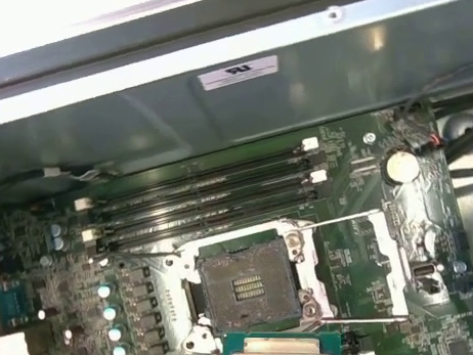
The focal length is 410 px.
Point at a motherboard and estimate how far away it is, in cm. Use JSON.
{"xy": [325, 228], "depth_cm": 26.5}
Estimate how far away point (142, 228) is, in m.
0.269
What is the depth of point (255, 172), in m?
0.266
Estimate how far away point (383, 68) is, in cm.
18.8
